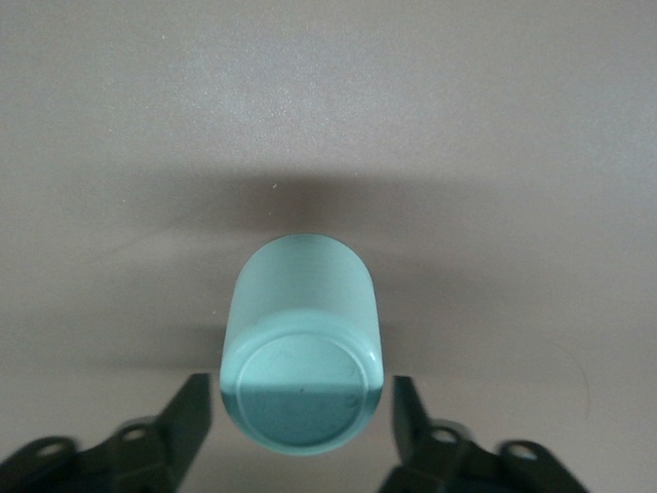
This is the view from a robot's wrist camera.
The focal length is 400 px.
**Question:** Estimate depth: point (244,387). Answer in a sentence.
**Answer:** Along the camera's viewing axis, point (244,387) is 13.1 centimeters out.

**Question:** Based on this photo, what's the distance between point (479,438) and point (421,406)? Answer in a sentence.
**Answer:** The distance separating point (479,438) and point (421,406) is roughly 13.9 centimeters.

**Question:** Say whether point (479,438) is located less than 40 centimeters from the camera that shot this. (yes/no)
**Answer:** yes

